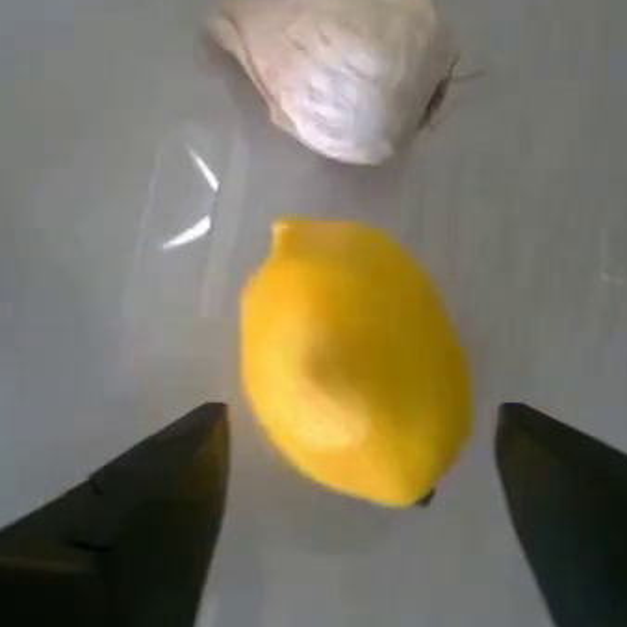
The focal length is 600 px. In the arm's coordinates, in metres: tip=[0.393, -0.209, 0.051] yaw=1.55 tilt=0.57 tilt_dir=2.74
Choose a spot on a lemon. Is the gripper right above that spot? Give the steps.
Lemon: at (355, 383)
Going straight down, the gripper lands at: (358, 434)
Error right in the picture ≈ -0.001 m
Error up in the picture ≈ 0.010 m
Picture right, in the arm's axes = (cos(yaw), sin(yaw)) = (cos(1.55), sin(1.55)) = (0.021, 1.000)
Picture up, in the arm's axes = (-sin(yaw), cos(yaw)) = (-1.000, 0.021)
Move = error right × picture right + error up × picture up = -0.001 × (0.021, 1.000) + 0.010 × (-1.000, 0.021) = (-0.010, -0.001) m
Goal = tip + move = (0.393, -0.209) + (-0.010, -0.001) = (0.383, -0.210) m
Length of the move = √((-0.010)² + (-0.001)²) = 0.010 m
Lined up (within 0.02 m)? 0.010 < 0.02, so yes
